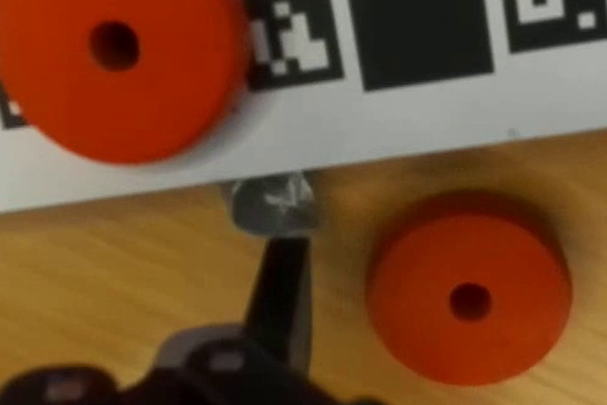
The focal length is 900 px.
> What does the flat round red-orange token @ [443, 300] measure across in cm? Leave out the unit.
3.6
